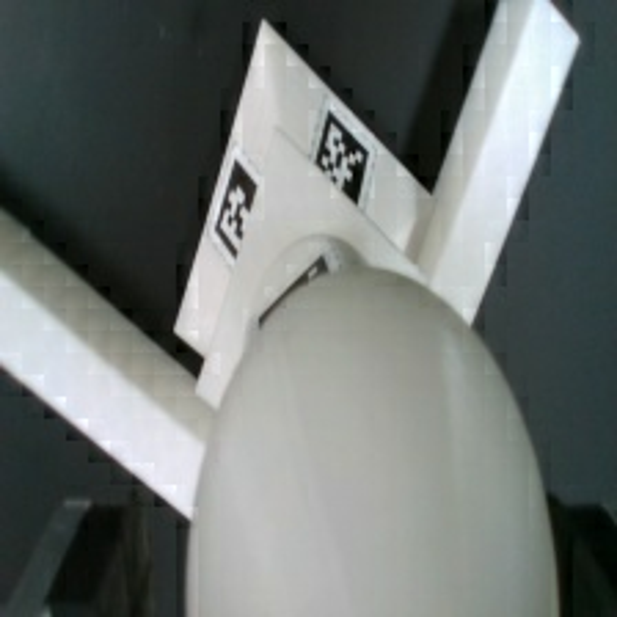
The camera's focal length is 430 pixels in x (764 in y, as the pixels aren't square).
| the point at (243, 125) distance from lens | 180 millimetres |
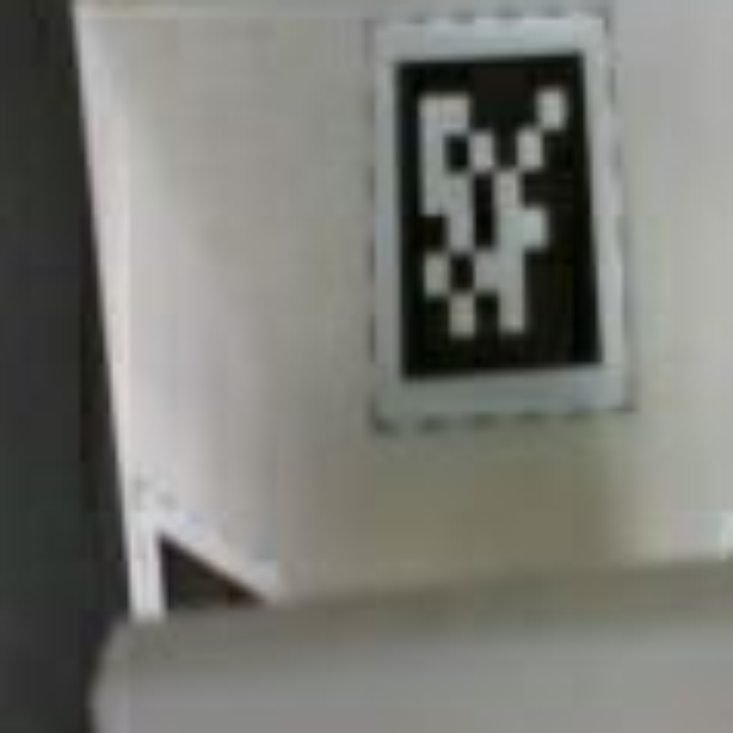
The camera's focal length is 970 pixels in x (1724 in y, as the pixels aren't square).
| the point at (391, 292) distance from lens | 104 millimetres |
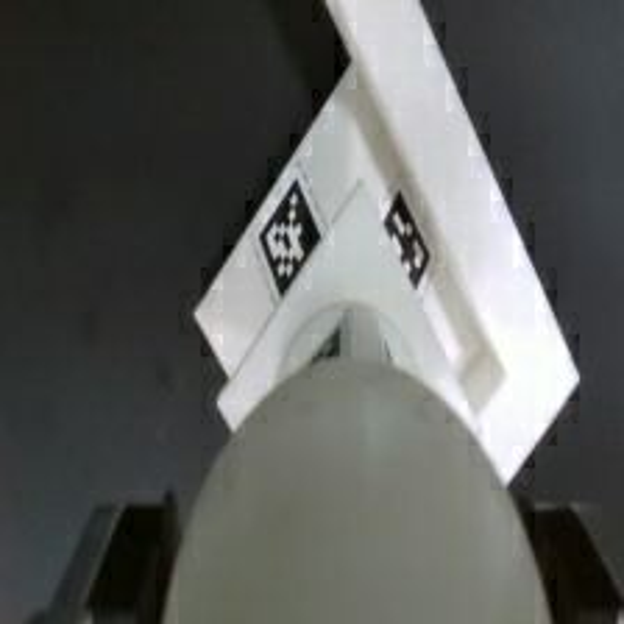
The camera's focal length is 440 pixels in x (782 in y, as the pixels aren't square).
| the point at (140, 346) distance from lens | 193 millimetres |
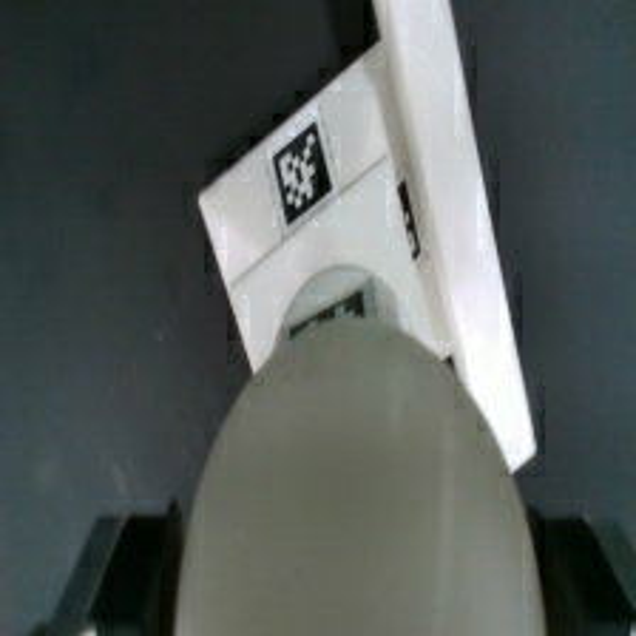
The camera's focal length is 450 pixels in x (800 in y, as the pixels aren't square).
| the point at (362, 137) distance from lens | 182 millimetres |
